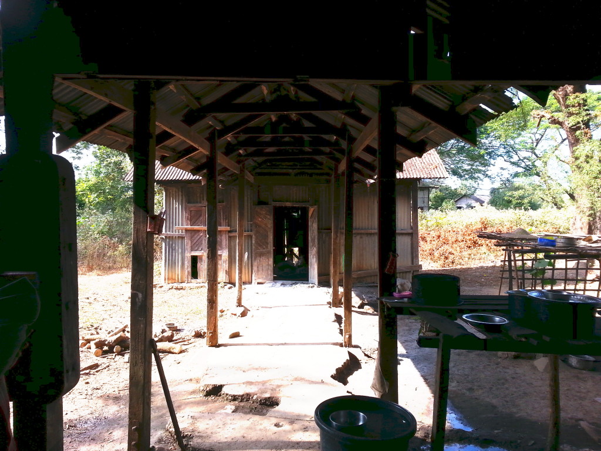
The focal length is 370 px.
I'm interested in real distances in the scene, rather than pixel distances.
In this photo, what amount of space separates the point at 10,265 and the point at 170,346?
498cm

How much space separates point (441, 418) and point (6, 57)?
3484 millimetres

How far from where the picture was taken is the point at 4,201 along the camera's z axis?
1937mm

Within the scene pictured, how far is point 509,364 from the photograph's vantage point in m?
6.25

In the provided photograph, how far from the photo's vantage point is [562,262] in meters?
15.3

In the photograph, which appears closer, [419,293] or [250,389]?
[419,293]

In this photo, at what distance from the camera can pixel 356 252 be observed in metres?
12.2

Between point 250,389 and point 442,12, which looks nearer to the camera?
point 442,12

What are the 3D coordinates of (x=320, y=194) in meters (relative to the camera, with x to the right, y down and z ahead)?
(0.63, -1.01, 11.86)

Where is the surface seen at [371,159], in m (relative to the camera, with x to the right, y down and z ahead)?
(1.53, -1.43, 7.96)

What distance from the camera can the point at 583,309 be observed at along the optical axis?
7.48 ft

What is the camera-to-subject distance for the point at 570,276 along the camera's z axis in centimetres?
1366

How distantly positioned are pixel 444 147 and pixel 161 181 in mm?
28797

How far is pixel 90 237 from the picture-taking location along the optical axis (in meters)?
17.9

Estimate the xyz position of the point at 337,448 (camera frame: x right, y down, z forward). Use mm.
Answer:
(222, 1351, 2229)

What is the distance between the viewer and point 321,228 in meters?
11.9

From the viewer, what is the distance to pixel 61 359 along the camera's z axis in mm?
1938

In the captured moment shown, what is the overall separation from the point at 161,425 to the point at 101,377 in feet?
7.23

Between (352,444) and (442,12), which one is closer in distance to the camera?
(352,444)

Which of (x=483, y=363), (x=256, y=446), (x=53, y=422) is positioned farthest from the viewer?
(x=483, y=363)

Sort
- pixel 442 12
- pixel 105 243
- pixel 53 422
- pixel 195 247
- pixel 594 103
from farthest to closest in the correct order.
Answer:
pixel 105 243 → pixel 594 103 → pixel 195 247 → pixel 442 12 → pixel 53 422

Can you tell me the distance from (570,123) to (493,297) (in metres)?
14.7

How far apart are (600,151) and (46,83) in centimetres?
1769
